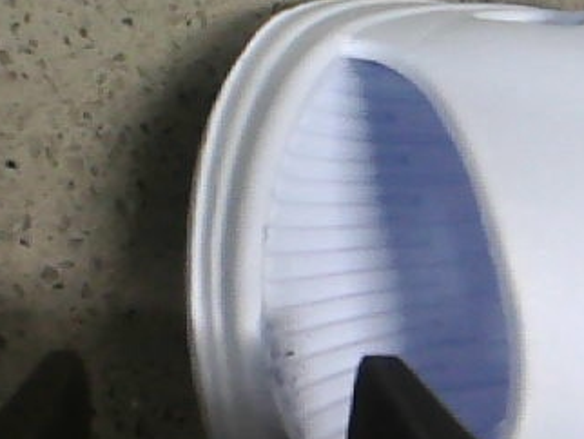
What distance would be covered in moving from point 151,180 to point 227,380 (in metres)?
0.046

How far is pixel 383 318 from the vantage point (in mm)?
150

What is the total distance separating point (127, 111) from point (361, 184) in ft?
0.142

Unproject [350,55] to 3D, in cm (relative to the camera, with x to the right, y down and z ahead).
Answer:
(1.0, -2.8, 15.4)

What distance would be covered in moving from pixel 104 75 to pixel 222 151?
32 millimetres

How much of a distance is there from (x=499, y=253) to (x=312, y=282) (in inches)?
1.18

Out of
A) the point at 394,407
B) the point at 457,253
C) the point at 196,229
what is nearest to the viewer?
the point at 394,407

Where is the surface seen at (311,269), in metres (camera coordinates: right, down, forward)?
(0.003, 0.008, 0.143)

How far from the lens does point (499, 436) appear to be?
0.145 m

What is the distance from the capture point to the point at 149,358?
0.505 ft

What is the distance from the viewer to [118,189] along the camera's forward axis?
154 mm

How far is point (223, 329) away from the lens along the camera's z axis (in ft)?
0.415

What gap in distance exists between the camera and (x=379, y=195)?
15.4 cm

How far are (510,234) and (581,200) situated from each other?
0.049ft

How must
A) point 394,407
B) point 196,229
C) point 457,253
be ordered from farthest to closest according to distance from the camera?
point 457,253 > point 196,229 > point 394,407

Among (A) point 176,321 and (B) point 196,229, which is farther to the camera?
(A) point 176,321

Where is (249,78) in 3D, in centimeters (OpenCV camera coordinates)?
(-0.7, -2.3, 14.6)

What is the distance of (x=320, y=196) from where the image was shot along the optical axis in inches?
5.79

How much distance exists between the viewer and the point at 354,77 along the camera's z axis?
0.155 meters

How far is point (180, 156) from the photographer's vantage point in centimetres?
16.2

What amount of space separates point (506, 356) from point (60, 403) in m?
0.078

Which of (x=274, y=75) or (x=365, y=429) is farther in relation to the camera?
(x=274, y=75)

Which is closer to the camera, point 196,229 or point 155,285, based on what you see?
point 196,229
